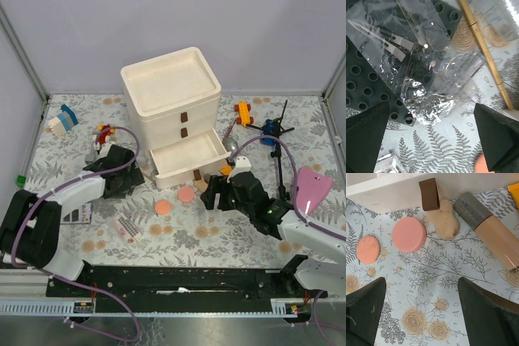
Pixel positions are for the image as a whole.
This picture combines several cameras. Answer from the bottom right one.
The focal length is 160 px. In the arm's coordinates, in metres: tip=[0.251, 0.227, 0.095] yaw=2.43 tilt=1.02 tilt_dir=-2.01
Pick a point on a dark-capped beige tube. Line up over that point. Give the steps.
Dark-capped beige tube: at (493, 232)
Spot straight below the gripper: (446, 278)
Offset right in the image ≈ 0.066 m
Offset up in the image ≈ 0.055 m
Image right, in the arm's axes = (cos(yaw), sin(yaw)) = (cos(2.43), sin(2.43)) = (-0.757, 0.653)
Image up, in the arm's axes = (-sin(yaw), cos(yaw)) = (-0.653, -0.757)
Move = offset right × image right + offset up × image up = 0.066 × (-0.757, 0.653) + 0.055 × (-0.653, -0.757) = (-0.086, 0.001) m
Target = tip + move = (0.251, 0.227) + (-0.086, 0.001) = (0.165, 0.228) m
Length of the move = √((-0.086)² + 0.001²) = 0.086 m
Lined up to begin with (within 0.02 m)? 0.086 ≥ 0.02, so no
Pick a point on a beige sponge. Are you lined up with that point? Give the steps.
Beige sponge: at (443, 220)
Spot straight below the gripper: (446, 278)
Offset right in the image ≈ 0.006 m
Offset up in the image ≈ 0.077 m
Image right, in the arm's axes = (cos(yaw), sin(yaw)) = (cos(2.43), sin(2.43)) = (-0.757, 0.653)
Image up, in the arm's axes = (-sin(yaw), cos(yaw)) = (-0.653, -0.757)
Move = offset right × image right + offset up × image up = 0.006 × (-0.757, 0.653) + 0.077 × (-0.653, -0.757) = (-0.055, -0.054) m
Target = tip + move = (0.251, 0.227) + (-0.055, -0.054) = (0.196, 0.173) m
Length of the move = √((-0.055)² + (-0.054)²) = 0.077 m
Lined up (within 0.02 m)? 0.077 ≥ 0.02, so no
